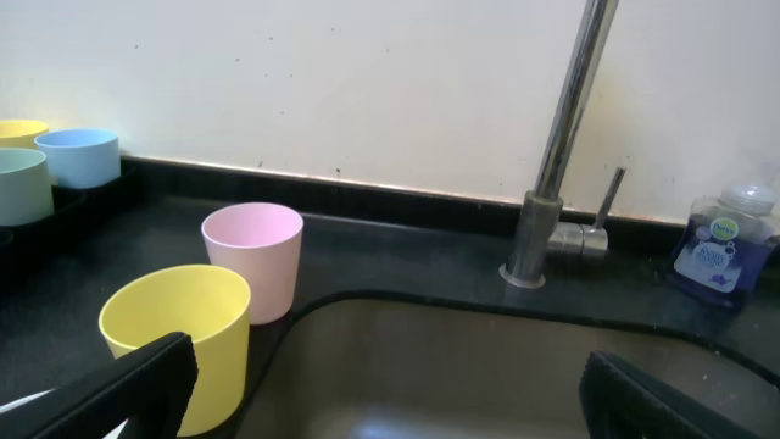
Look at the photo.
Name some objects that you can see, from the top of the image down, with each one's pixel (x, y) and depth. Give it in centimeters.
1. blue cup: [79, 157], 44.2 cm
2. black tray: [77, 214], 43.0 cm
3. metal faucet: [539, 229], 41.4 cm
4. pink cup: [261, 242], 37.0 cm
5. purple soap bottle: [720, 256], 45.3 cm
6. yellow cup: [209, 304], 27.4 cm
7. metal sink: [349, 368], 41.1 cm

